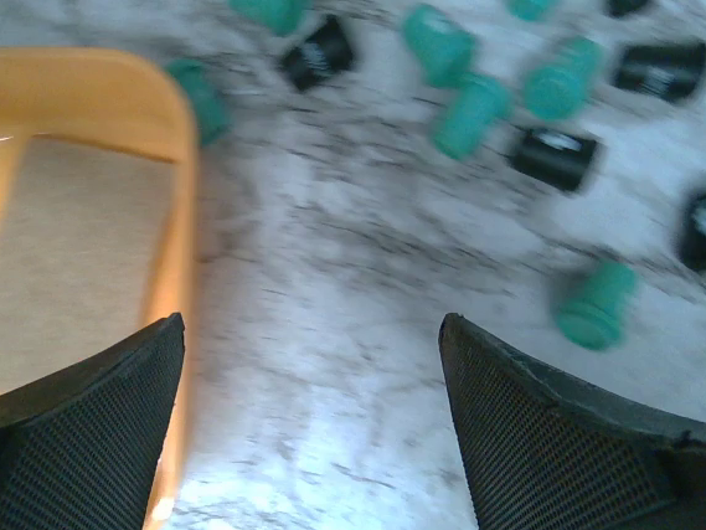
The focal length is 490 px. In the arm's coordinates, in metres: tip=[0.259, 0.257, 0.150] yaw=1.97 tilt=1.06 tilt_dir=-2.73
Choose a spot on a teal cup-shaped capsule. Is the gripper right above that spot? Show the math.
Teal cup-shaped capsule: at (444, 50)
Where the gripper would land: (316, 344)
Offset right in the picture ≈ 0.073 m
Offset up in the picture ≈ 0.160 m
Picture right, in the arm's axes = (cos(yaw), sin(yaw)) = (cos(1.97), sin(1.97)) = (-0.389, 0.921)
Picture up, in the arm's axes = (-sin(yaw), cos(yaw)) = (-0.921, -0.389)
Move = offset right × picture right + offset up × picture up = 0.073 × (-0.389, 0.921) + 0.160 × (-0.921, -0.389) = (-0.176, 0.005) m
Goal = tip + move = (0.259, 0.257) + (-0.176, 0.005) = (0.083, 0.262) m
Distance to move = √((-0.176)² + 0.005²) = 0.176 m
Lined up (within 0.02 m)? 0.176 ≥ 0.02, so no
